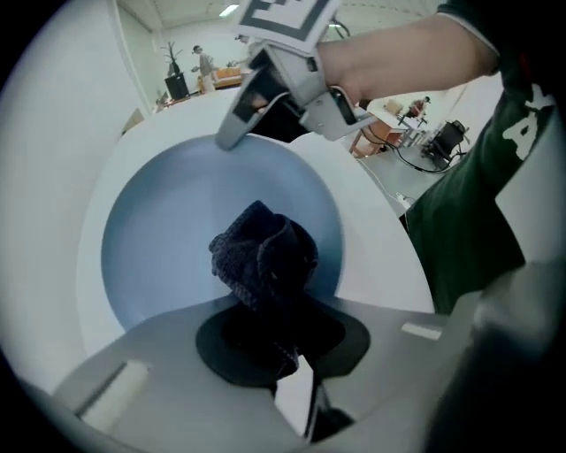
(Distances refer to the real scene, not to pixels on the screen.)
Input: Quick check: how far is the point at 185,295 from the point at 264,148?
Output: ~8.0 in
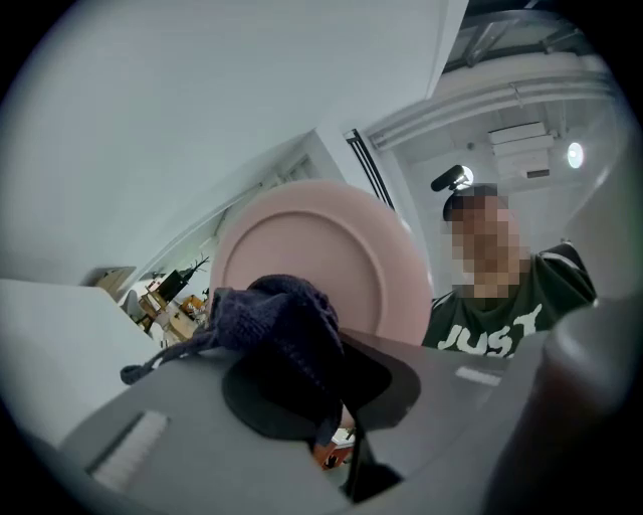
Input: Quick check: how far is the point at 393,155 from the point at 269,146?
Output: ~118.2 in
